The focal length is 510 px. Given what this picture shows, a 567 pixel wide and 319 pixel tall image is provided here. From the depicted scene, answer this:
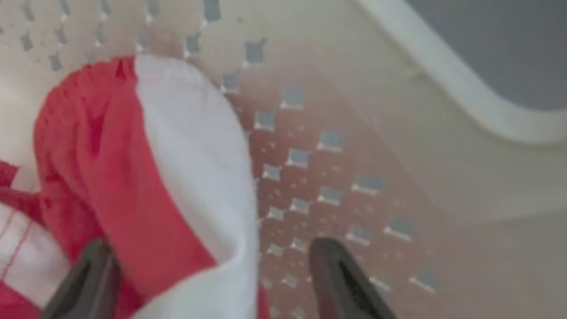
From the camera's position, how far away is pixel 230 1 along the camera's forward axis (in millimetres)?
85

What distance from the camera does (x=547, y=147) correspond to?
0.225 feet

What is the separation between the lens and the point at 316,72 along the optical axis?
3.32 inches

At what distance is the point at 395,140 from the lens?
8.3cm

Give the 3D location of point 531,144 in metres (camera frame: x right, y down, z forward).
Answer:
(0.032, -0.002, 0.069)

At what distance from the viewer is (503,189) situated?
7.6cm

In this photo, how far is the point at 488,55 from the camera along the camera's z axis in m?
0.273

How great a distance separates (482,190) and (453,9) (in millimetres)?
217

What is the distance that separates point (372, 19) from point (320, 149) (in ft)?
0.094

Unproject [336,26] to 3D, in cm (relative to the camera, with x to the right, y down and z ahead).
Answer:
(0.7, -1.9, 7.6)

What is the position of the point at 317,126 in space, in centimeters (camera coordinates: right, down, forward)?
(0.6, -0.6, 9.2)

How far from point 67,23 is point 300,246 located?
75mm

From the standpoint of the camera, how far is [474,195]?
79mm

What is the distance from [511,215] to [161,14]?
6.9 centimetres

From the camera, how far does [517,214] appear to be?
0.250 ft

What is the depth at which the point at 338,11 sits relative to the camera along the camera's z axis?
7.5cm
